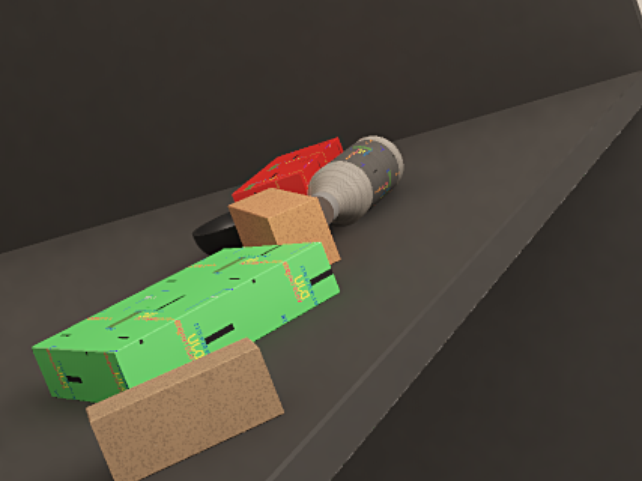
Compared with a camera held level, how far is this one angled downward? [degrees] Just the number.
11

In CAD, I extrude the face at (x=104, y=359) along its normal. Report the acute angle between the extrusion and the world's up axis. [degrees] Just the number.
88

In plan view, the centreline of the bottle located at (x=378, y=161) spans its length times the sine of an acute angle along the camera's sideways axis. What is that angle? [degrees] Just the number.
27

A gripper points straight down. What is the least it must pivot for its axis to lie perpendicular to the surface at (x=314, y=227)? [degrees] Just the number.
90

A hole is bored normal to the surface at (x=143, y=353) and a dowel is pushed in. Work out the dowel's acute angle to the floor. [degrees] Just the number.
0

